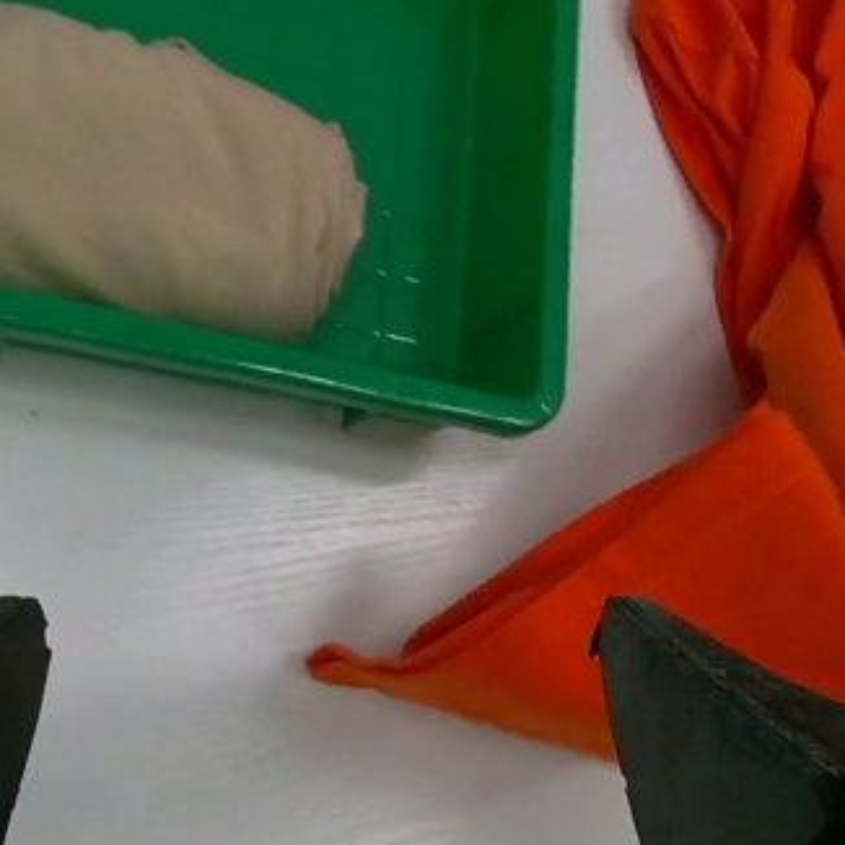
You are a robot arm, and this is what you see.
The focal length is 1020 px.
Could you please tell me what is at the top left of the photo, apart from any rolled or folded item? A green plastic tray
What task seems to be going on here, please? Probably tidying or folding fabric items
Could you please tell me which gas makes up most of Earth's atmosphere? Nitrogen
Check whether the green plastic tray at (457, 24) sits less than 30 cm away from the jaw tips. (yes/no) No.
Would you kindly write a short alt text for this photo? A gripper hovers over a white surface with crumpled orange fabric and a beige fabric roll in a green tray.
